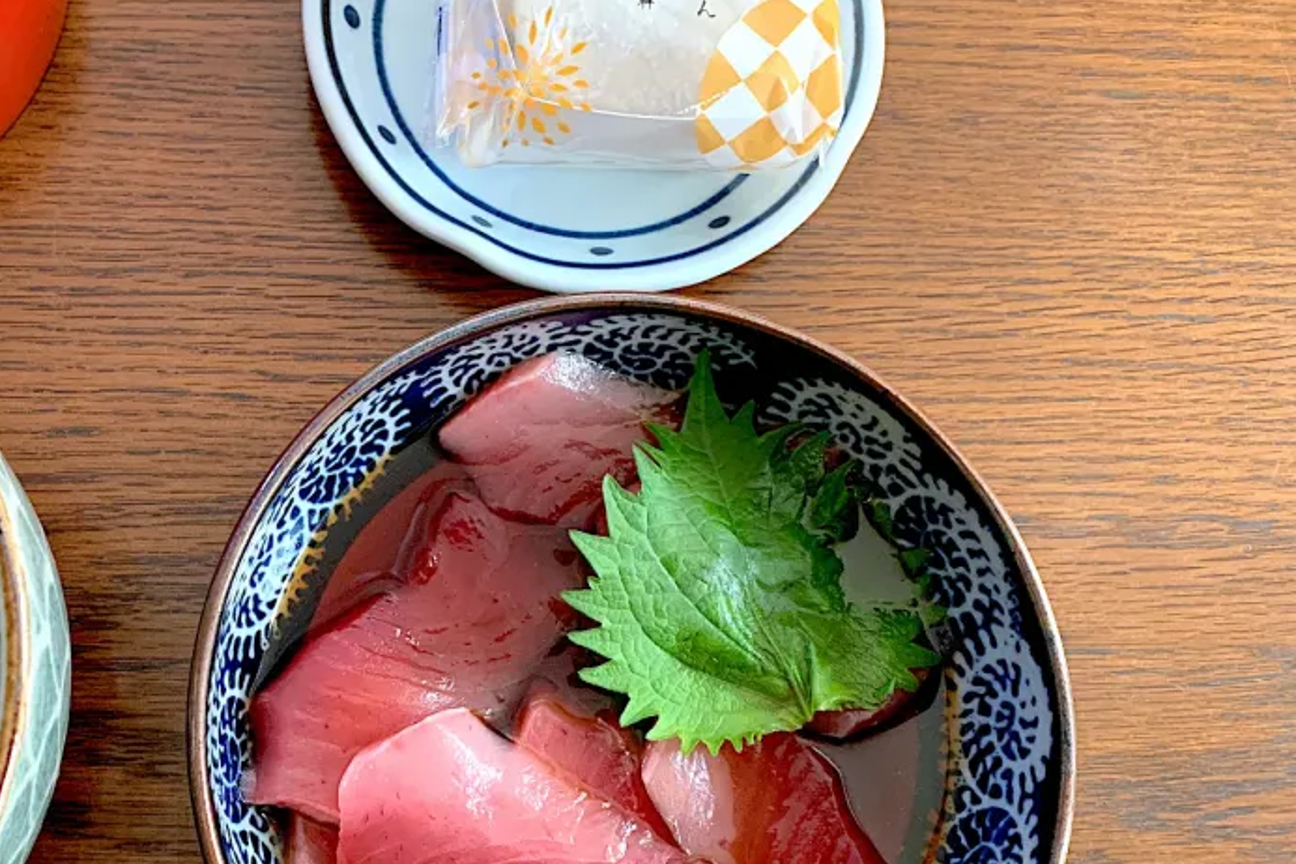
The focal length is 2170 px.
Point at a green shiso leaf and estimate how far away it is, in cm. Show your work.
Location: (735, 586)
Endpoints: (698, 358), (795, 728)
Size in pixels = √((795 − 698)² + (728 − 358)²) = 383 px
True size ≈ 7.4 cm
Depth = focal length × true size ÷ size in pixels = 2170 × 7.4 ÷ 383 = 41.9 cm
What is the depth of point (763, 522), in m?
0.423
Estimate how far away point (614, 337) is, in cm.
41.9
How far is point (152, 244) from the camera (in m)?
0.464
